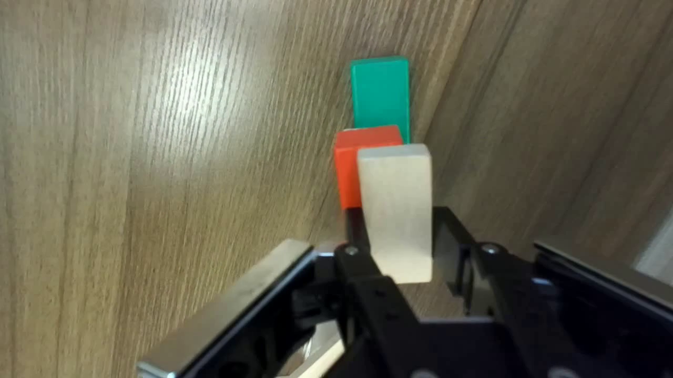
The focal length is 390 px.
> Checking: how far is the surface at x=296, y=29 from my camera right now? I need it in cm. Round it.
22 centimetres
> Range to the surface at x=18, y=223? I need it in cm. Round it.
28 centimetres
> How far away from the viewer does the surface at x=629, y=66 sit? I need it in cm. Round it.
22 centimetres
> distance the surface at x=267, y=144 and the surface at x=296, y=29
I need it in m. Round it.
0.07 metres
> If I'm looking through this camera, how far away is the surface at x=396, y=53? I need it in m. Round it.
0.22 metres
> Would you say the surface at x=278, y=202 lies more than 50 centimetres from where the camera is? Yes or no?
no
